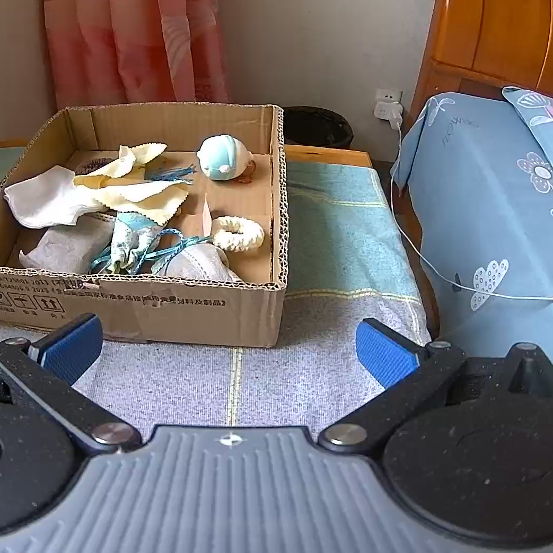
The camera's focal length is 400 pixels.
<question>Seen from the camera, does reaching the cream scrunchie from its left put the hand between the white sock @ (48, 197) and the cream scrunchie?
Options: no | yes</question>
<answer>yes</answer>
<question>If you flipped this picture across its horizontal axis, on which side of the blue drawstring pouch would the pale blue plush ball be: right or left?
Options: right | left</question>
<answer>right</answer>
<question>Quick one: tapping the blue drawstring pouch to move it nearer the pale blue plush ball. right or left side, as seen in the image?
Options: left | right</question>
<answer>left</answer>
